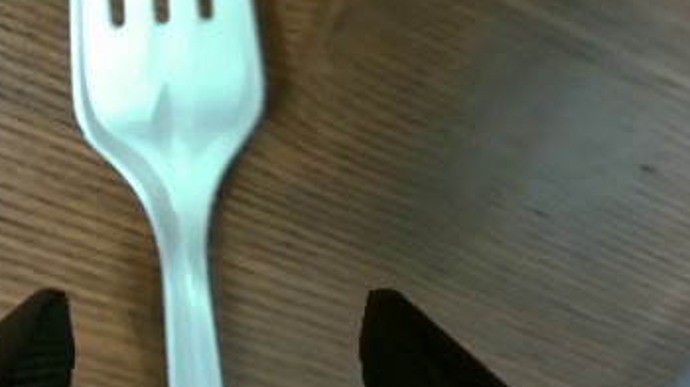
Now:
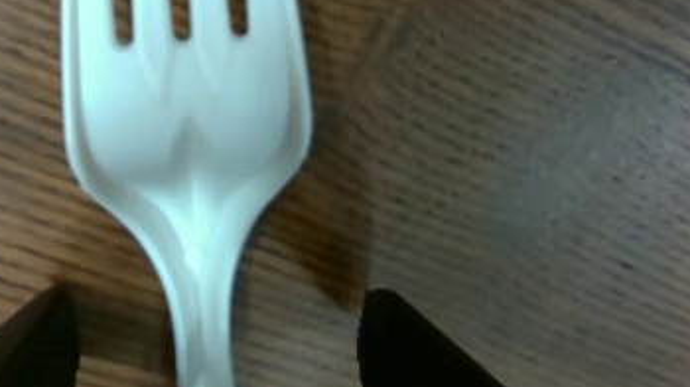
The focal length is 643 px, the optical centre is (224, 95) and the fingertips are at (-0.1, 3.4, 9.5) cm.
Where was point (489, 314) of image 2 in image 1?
[424, 254]
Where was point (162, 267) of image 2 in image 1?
[152, 213]
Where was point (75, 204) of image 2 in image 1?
[80, 160]
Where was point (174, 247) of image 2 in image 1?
[161, 196]
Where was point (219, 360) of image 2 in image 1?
[200, 294]
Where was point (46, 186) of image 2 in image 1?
[56, 145]
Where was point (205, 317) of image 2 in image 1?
[187, 256]
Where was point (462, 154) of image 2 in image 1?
[396, 119]
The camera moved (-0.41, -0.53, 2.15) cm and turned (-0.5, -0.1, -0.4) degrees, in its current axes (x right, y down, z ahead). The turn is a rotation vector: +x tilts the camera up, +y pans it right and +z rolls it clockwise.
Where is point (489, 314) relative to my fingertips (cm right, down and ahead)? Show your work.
Same point in image 1: (424, 254)
Lens distortion: small
Without the rotation = (424, 254) rotated by (0.5, 0.1, 0.4) degrees = (424, 250)
Disparity in x = 424 − 489 = -65 px
Pixels from centre = 424 − 224 = 200 px
Depth = (focal length × move right − pixels from centre × move ahead) / disparity = (643 × (-0.41) − 200 × 2.15) / (-65) = (-263.63 − 430) / (-65) = -693.63 / (-65) = 10.7 cm
Right of the camera = (x − centre x) × depth / focal length = (489 − 224) × 10.7 / 643 = 4.4 cm
Down from the camera = (y − centre y) × depth / focal length = (314 − 95) × 10.7 / 643 = 3.6 cm
Offset = (right, down, depth) − fingertips = (4.4, 3.6, 10.7) − (-0.1, 3.4, 9.5) = (4.5, 0.2, 1.2) cm
If I closed now, would that point be between the fingertips? maybe
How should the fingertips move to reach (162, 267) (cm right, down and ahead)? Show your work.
Same point in image 1: (152, 213)
Lens distortion: small
Without the rotation = (152, 213) rotated by (0.5, 0.1, 0.4) degrees = (152, 207)
Disparity in y = 207 − 267 = -60 px
Pixels from centre = 207 − 95 = 112 px
Depth = (focal length × move down − pixels from centre × move ahead) / disparity = (643 × (-0.53) − 112 × 2.15) / (-60) = (-340.79 − 240.8) / (-60) = -581.59 / (-60) = 9.7 cm
Right of the camera = (x − centre x) × depth / focal length = (162 − 224) × 9.7 / 643 = -0.9 cm
Down from the camera = (y − centre y) × depth / focal length = (267 − 95) × 9.7 / 643 = 2.6 cm
Offset = (right, down, depth) − fingertips = (-0.9, 2.6, 9.7) − (-0.1, 3.4, 9.5) = (-0.8, -0.8, 0.2) cm
If I closed now, would that point be between the fingertips? yes
